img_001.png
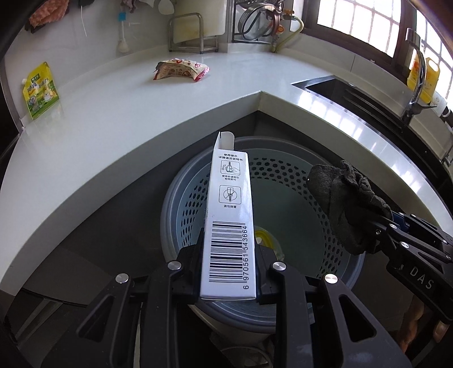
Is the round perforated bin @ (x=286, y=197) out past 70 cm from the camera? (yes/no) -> no
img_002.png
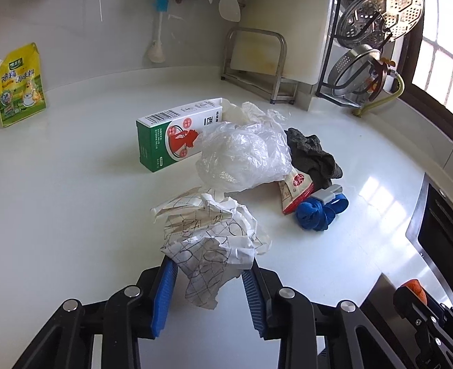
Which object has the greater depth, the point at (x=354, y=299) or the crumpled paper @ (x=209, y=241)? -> point at (x=354, y=299)
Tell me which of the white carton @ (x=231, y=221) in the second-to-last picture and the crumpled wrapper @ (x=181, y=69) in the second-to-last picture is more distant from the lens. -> crumpled wrapper
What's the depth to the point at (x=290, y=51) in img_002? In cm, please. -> 36.4
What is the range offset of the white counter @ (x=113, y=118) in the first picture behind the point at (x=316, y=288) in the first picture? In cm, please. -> 11.4
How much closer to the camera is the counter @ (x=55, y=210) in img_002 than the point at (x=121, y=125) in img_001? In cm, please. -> 2.5
